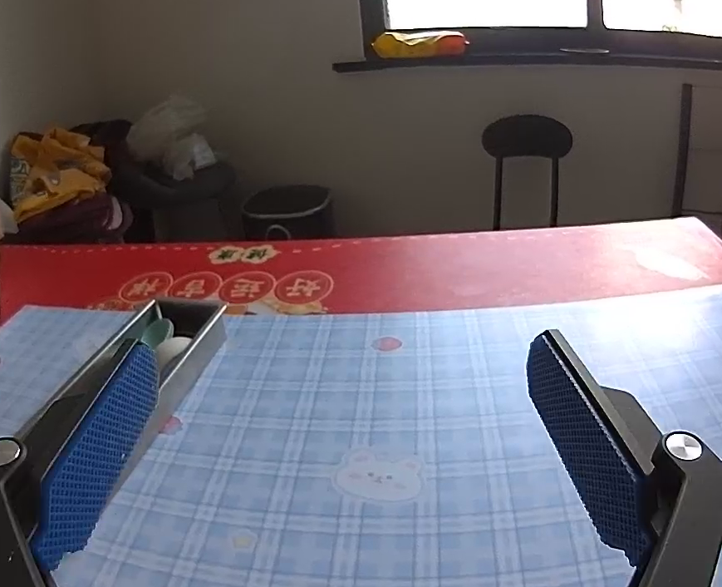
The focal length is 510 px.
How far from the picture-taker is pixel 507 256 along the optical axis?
65.4cm

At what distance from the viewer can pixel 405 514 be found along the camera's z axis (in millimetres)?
330

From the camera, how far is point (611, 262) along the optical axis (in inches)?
23.81

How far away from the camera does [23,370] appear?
1.576 feet

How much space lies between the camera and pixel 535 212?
1391 millimetres

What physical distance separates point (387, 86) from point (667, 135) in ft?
2.843

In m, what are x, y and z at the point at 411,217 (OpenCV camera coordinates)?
(0.146, -0.216, 1.457)

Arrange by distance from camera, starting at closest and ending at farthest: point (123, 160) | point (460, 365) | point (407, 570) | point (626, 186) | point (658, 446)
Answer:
1. point (658, 446)
2. point (407, 570)
3. point (460, 365)
4. point (123, 160)
5. point (626, 186)

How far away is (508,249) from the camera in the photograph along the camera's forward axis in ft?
2.194

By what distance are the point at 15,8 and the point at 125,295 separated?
37.28 inches

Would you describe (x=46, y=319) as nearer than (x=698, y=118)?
Yes

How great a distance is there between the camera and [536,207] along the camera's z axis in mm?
1385

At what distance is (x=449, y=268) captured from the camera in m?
0.641

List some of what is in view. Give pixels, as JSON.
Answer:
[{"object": "tray", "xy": [193, 328]}]

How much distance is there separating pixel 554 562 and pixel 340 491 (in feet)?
0.516

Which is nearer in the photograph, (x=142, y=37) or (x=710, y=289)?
(x=710, y=289)

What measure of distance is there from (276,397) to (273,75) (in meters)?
1.103

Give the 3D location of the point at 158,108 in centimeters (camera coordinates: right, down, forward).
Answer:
(-51.6, -45.7, 116.9)
